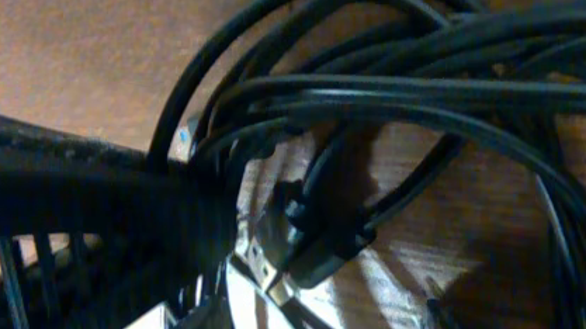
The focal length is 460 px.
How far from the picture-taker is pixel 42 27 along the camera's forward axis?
0.597 ft

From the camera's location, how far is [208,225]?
9.7 centimetres

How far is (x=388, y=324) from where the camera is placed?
0.10 metres

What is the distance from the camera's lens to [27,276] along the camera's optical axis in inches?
3.18

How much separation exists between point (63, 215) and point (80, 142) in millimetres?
16

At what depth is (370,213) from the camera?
9.7 centimetres

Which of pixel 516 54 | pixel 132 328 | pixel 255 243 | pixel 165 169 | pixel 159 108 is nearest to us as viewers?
pixel 516 54

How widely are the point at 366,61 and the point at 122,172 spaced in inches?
1.97

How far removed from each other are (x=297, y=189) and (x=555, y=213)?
53 millimetres

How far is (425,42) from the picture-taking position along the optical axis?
7.5 cm

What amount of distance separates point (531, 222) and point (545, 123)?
1.9 centimetres

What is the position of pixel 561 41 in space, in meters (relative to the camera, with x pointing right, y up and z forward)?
(0.040, 0.018, 0.064)

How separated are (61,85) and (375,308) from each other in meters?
0.15

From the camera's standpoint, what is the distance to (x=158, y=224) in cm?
8.8

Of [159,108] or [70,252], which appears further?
[159,108]

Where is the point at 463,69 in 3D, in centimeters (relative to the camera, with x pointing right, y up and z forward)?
(2.8, 1.6, 7.2)

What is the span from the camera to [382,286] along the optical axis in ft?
0.34

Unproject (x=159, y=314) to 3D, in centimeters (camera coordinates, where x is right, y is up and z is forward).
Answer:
(-4.6, -5.2, 16.5)

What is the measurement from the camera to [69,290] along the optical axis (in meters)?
0.08

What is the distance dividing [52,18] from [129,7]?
51mm

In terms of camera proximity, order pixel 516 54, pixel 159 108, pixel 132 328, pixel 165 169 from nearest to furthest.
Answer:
pixel 516 54, pixel 165 169, pixel 159 108, pixel 132 328

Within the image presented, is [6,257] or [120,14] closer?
[6,257]

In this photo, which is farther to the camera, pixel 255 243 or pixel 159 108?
pixel 159 108
